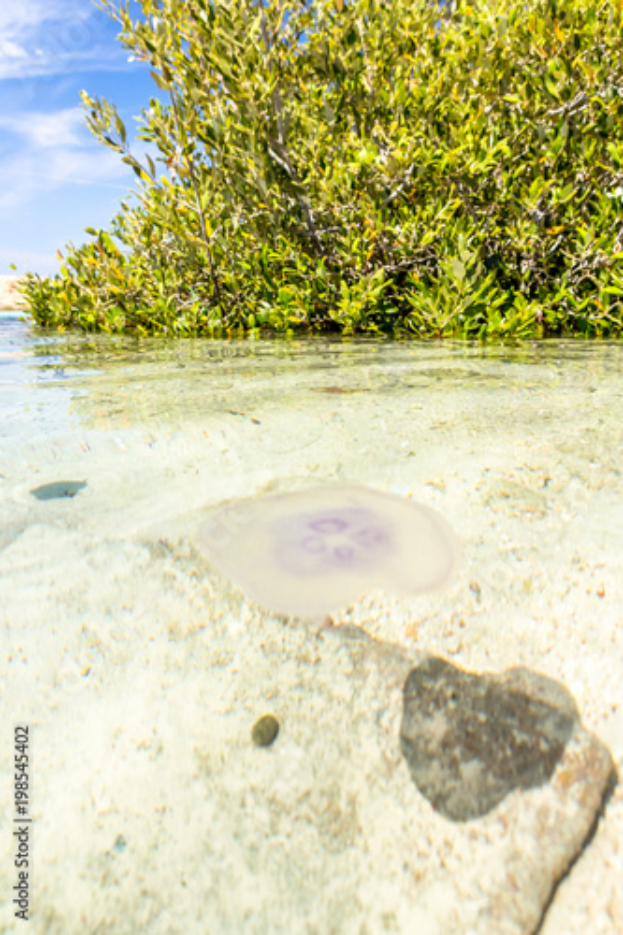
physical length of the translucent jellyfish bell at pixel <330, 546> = 21.0 centimetres
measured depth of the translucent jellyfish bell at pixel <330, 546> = 52.9 centimetres
